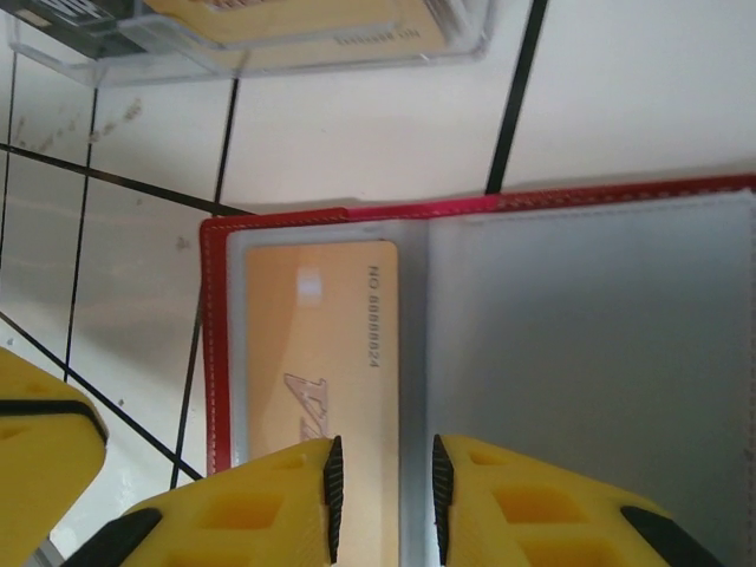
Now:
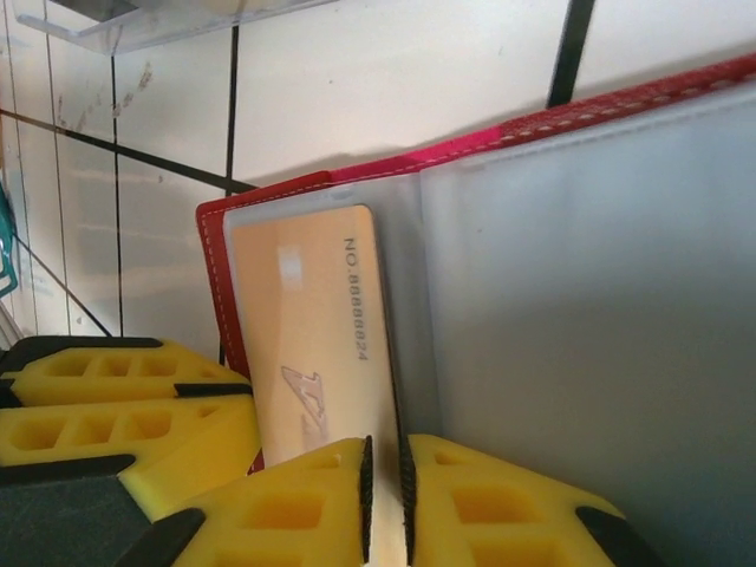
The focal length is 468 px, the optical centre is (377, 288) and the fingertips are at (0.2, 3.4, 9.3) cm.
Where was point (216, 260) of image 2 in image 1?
[213, 271]
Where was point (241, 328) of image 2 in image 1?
[231, 336]
